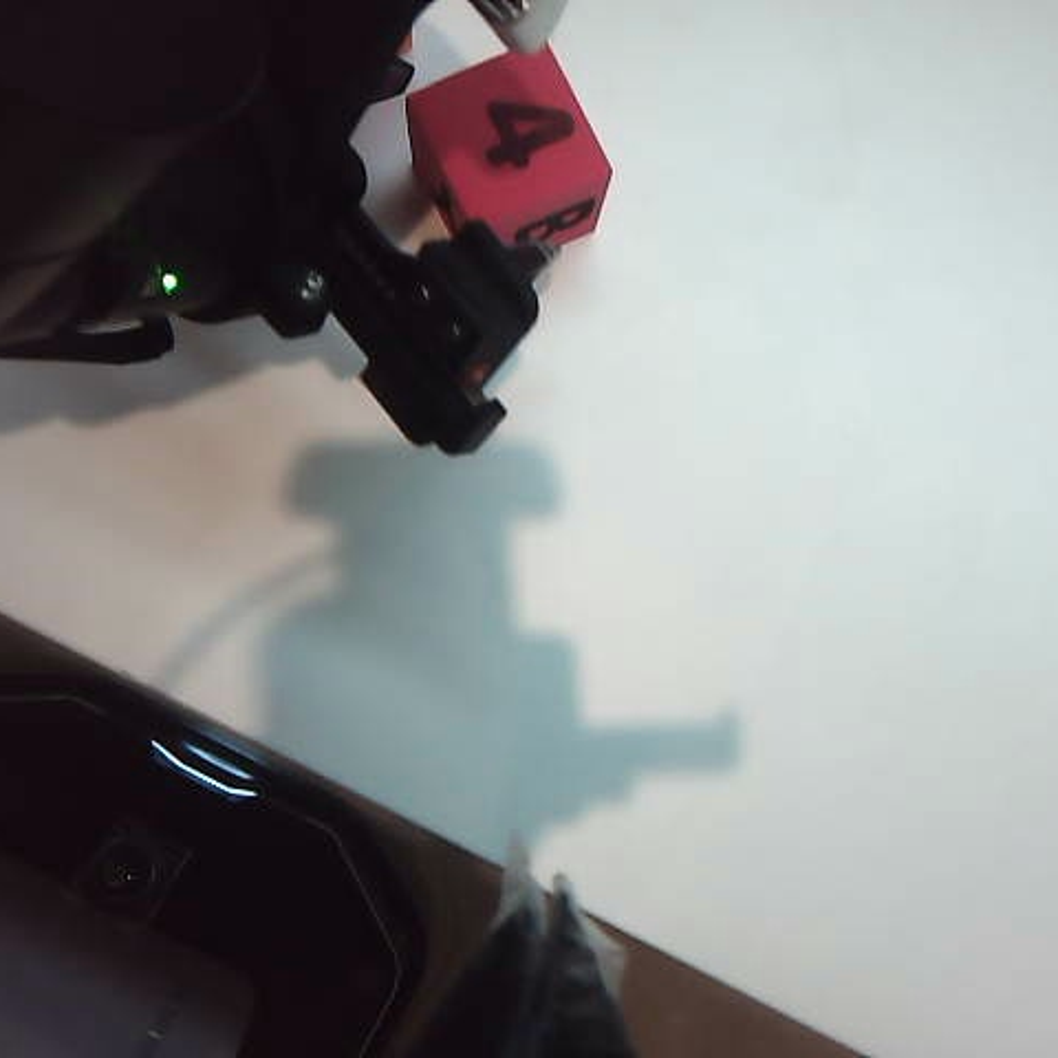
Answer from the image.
### Is the red block @ [508, 155] more than 30 mm in width?
Yes.

### How far from the camera would you say the red block @ [508, 155] is? No need to be exact.
326 mm.

